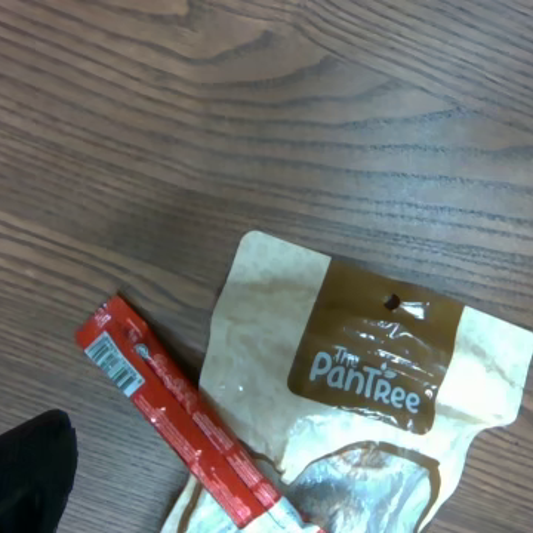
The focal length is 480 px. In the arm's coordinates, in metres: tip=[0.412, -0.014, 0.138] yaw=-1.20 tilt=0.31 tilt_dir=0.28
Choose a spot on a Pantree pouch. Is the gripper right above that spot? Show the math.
Pantree pouch: pixel (360, 372)
Going straight down, the gripper lands at: (311, 300)
Error right in the picture ≈ 0.023 m
Error up in the picture ≈ -0.030 m
Picture right, in the arm's axes = (cos(yaw), sin(yaw)) = (cos(-1.20), sin(-1.20)) = (0.362, -0.932)
Picture up, in the arm's axes = (-sin(yaw), cos(yaw)) = (0.932, 0.362)
Move = error right × picture right + error up × picture up = 0.023 × (0.362, -0.932) + (-0.030) × (0.932, 0.362) = (-0.020, -0.032) m
Goal = tip + move = (0.412, -0.014) + (-0.020, -0.032) = (0.392, -0.046) m
Distance to move = √((-0.020)² + (-0.032)²) = 0.038 m
Lined up (within 0.02 m)? 0.038 ≥ 0.02, so no
